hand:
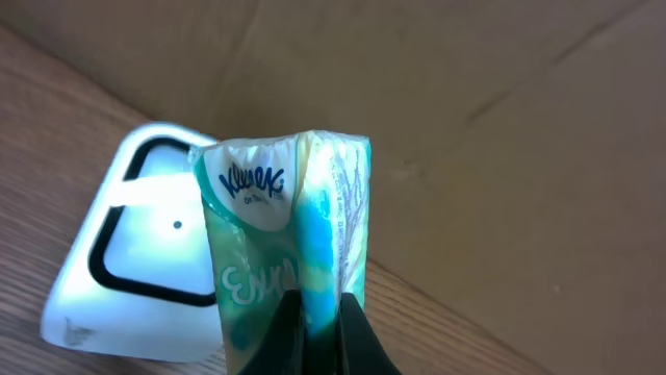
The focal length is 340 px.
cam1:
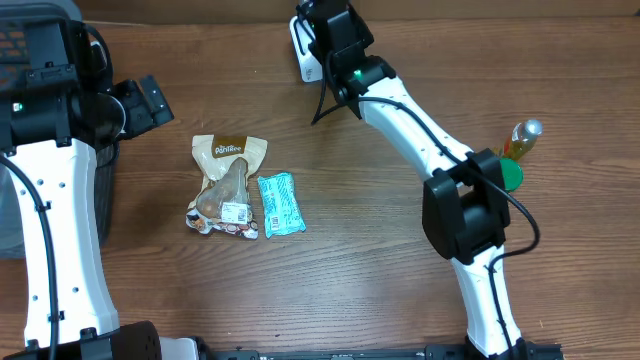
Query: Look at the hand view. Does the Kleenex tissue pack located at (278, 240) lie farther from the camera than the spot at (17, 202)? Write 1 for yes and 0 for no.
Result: 0
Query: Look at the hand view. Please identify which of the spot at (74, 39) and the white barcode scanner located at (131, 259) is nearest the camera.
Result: white barcode scanner located at (131, 259)
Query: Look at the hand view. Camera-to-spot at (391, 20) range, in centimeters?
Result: 18.2
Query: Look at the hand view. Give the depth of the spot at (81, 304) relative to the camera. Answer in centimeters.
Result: 16.1
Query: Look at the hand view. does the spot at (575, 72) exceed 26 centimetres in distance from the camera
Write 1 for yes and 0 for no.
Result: 0
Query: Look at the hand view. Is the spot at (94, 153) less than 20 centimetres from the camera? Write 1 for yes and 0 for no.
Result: 0
